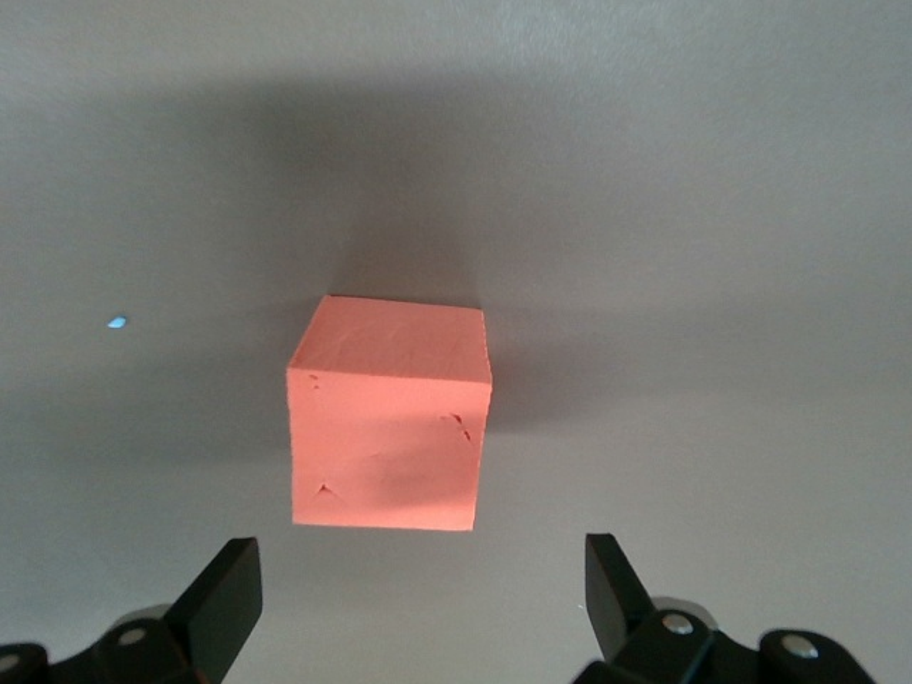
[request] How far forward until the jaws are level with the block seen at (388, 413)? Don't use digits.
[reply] Two centimetres.
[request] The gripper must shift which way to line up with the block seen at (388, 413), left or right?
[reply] Left.
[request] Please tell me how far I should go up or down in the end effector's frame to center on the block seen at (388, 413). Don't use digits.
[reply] Up: three centimetres.
